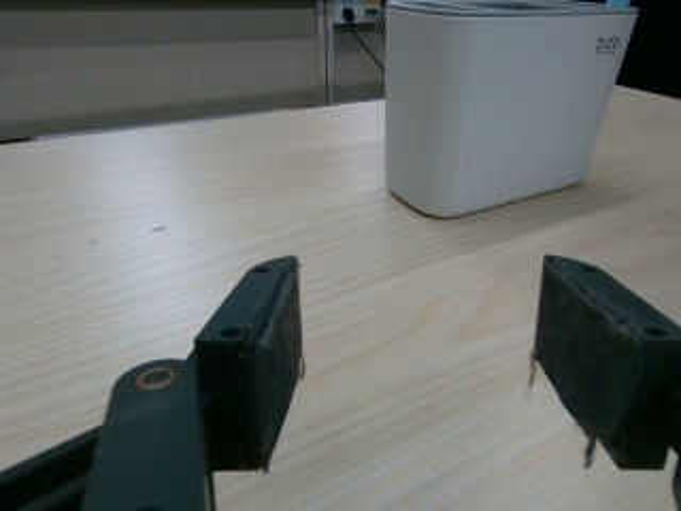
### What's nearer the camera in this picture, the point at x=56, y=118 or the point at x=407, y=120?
point at x=407, y=120

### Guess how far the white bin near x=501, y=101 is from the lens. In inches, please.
9.5

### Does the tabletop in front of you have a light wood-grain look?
Yes, it does.

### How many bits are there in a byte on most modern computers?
Eight bits

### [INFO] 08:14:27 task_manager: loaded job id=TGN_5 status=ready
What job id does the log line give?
The job id in the log line is TGN_5.

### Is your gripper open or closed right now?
Your gripper is open.

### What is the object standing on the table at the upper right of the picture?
It is a white bin-like container with rounded corners.

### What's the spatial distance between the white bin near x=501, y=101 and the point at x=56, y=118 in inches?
54.8

